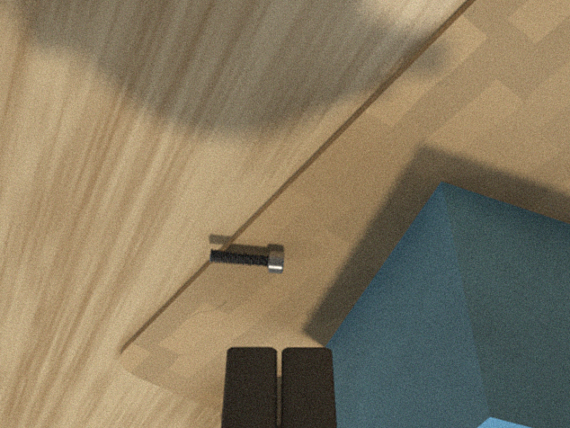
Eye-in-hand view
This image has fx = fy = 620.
Camera-to-point (5,17) range?
(A) 6 inches
(B) 2 inches
(C) 3 inches
(D) 12 inches
(A)
Does the gap between the lens and the bin seen at (477,339) exceed 10 inches?
(A) Yes
(B) No
(B)
Tell me if the bolt seen at (251,259) is farther away than point (519,330).
(A) No
(B) Yes
(B)
How far back from the lens is point (483,350)?
(A) 3 inches
(B) 6 inches
(B)
